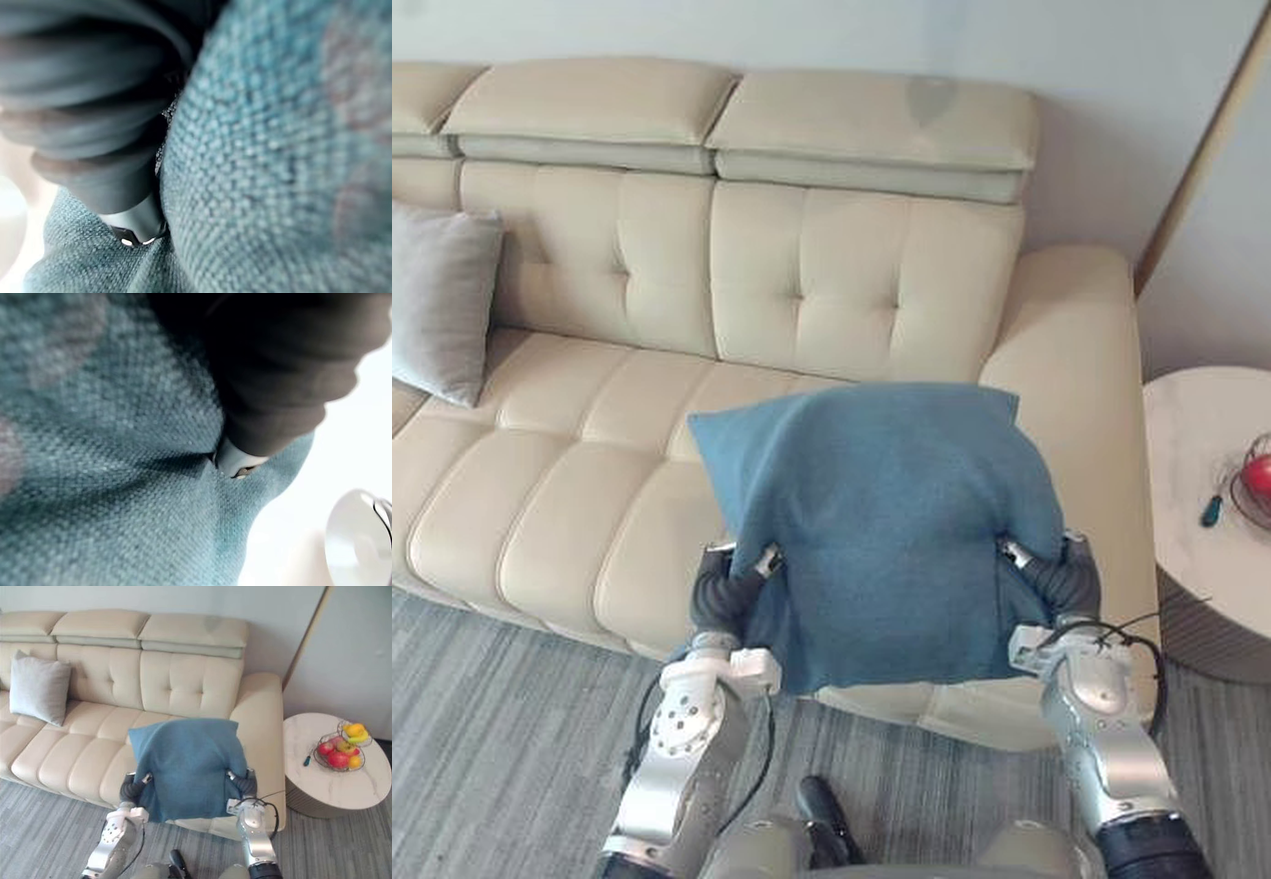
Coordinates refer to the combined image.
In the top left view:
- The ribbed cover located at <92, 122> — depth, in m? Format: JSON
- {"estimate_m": 0.043}
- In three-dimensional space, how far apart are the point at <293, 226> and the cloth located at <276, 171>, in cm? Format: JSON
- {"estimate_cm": 1.2}
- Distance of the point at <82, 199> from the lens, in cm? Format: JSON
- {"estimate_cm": 6.2}
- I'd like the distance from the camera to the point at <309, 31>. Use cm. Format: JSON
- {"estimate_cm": 3.3}
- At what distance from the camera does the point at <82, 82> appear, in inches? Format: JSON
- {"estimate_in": 1.5}
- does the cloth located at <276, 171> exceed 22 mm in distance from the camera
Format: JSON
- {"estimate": true}
